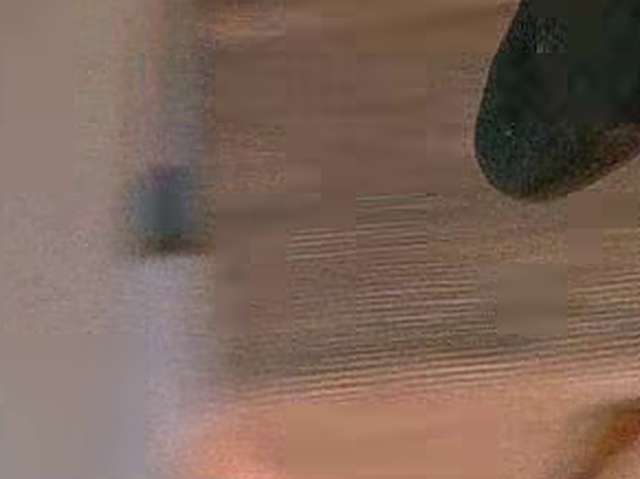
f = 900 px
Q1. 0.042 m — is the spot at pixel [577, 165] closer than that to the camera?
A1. no

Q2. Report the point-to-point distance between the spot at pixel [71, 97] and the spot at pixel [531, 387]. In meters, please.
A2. 0.126 m

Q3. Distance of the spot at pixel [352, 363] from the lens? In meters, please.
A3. 0.170 m

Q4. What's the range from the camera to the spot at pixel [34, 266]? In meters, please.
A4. 0.188 m

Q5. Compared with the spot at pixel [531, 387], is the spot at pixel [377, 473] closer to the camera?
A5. no

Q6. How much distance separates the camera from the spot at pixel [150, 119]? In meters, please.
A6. 0.210 m

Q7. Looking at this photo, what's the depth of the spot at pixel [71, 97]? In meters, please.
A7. 0.215 m

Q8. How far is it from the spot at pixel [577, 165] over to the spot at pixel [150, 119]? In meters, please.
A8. 0.136 m

